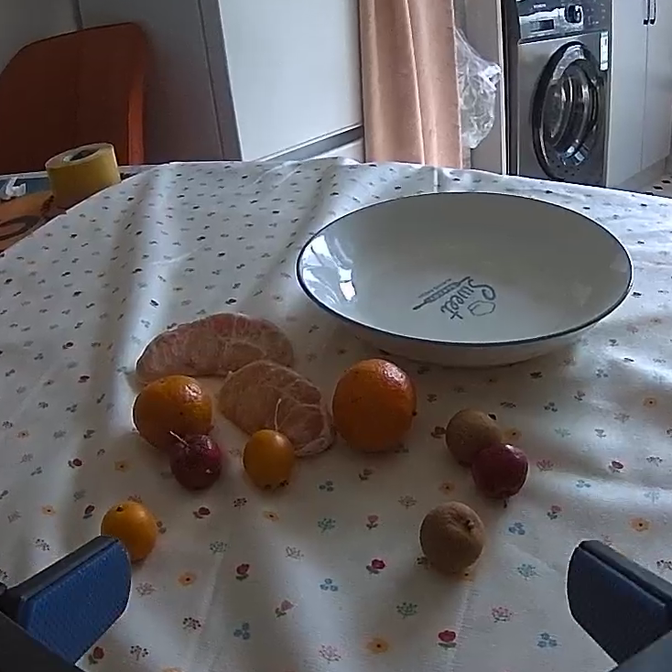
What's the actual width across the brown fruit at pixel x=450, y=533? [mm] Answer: ~26 mm
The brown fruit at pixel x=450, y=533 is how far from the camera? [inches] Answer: ~10.2 in
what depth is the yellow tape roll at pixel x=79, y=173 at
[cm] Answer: ~67.5 cm
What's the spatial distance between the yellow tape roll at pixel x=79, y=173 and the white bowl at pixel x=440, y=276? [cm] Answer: ~44.1 cm
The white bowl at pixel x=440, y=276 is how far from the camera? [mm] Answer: ~458 mm
